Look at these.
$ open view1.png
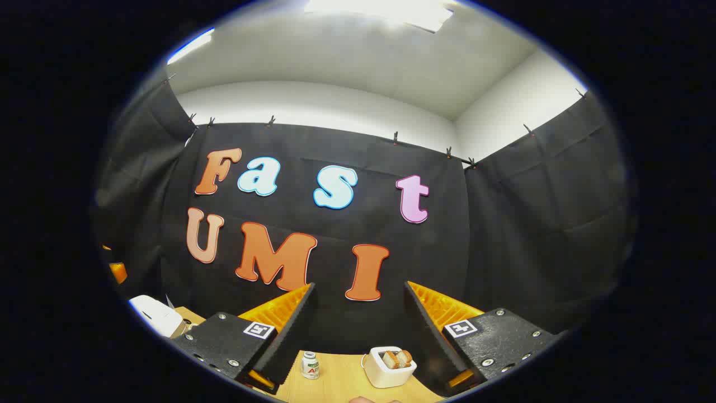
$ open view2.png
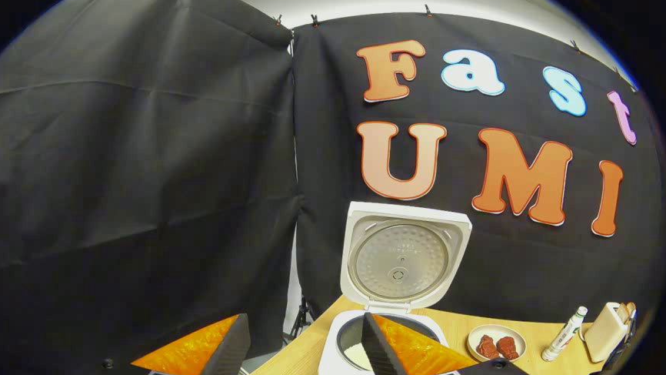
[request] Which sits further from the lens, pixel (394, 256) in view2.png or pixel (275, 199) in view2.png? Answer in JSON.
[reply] {"result": "pixel (275, 199) in view2.png"}
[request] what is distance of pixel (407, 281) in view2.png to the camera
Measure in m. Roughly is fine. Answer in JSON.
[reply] {"result_m": 0.46}
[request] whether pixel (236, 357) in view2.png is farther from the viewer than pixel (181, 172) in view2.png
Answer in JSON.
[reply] {"result": false}
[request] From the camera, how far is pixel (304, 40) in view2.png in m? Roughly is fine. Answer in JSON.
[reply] {"result_m": 1.09}
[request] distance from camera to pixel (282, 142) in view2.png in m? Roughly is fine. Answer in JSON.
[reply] {"result_m": 1.04}
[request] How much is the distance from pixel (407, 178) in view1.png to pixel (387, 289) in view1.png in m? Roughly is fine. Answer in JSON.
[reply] {"result_m": 0.63}
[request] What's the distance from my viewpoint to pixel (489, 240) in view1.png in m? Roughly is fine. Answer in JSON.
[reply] {"result_m": 0.70}
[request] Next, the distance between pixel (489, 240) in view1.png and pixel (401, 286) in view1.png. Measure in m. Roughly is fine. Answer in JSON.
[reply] {"result_m": 0.51}
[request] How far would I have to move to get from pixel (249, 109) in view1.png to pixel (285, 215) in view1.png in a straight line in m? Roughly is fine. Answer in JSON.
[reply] {"result_m": 1.67}
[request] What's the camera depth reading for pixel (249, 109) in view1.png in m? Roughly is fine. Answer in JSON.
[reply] {"result_m": 1.42}
